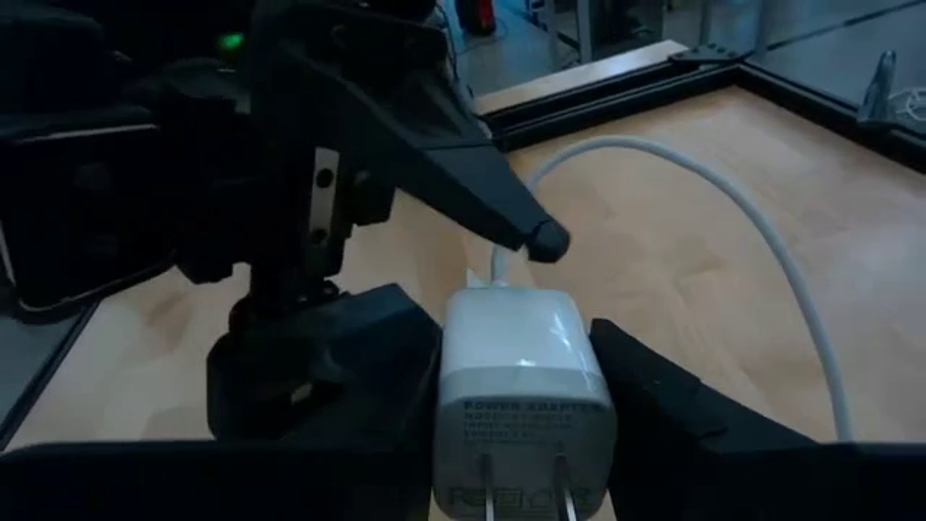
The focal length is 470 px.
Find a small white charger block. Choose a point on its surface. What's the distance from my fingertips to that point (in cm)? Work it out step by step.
Where the fingertips would meet: pixel (512, 342), depth ≈ 10.9 cm
Small white charger block: pixel (525, 410), depth ≈ 7.4 cm
Forward = object depth - fingertip depth = 7.4 - 10.9 = -3.5 cm
Right of the fingertips ≈ -0.1 cm
Down from the fingertips ≈ 0.5 cm
Distance = sqrt(forward^2 + right^2 + down^2) = sqrt((-3.5)^2 + (-0.1)^2 + 0.5^2) = 3.5 cm
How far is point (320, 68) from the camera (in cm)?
11.8
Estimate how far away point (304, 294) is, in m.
0.17
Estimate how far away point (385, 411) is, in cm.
6.6
